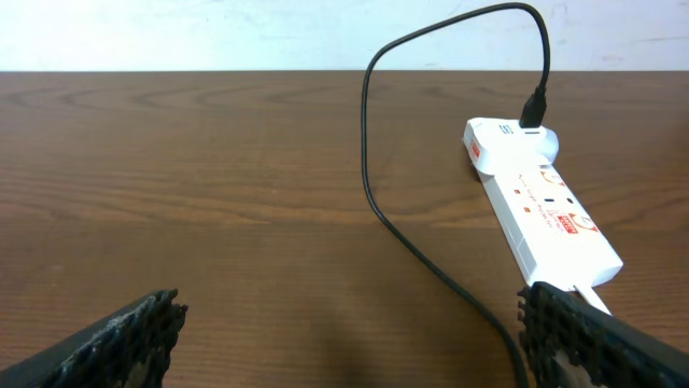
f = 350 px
the depth at the socket located at (544,210)? Use centimeters. Round it.
27 centimeters.

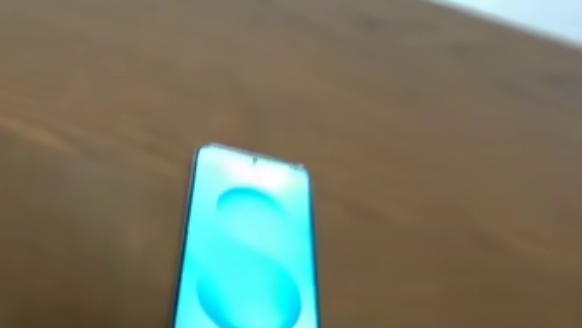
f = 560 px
the depth at the spot at pixel (144,19)? Use centimeters. Round it.
40 centimeters.

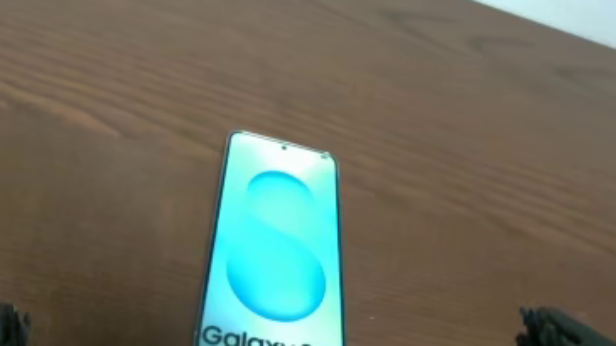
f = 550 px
the depth at the phone located at (270,259)? Use centimeters. Round it.
28 centimeters.

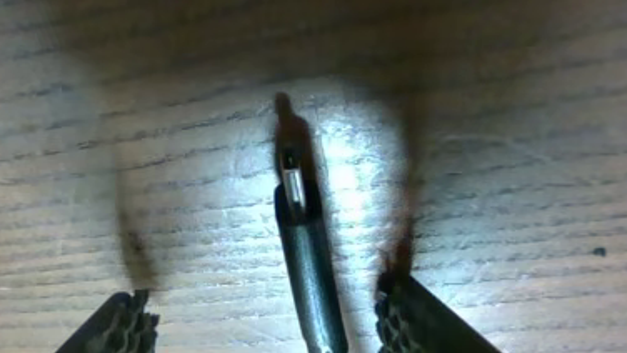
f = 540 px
the depth at the charger located at (302,257)? Use centimeters. Round it.
9 centimeters.

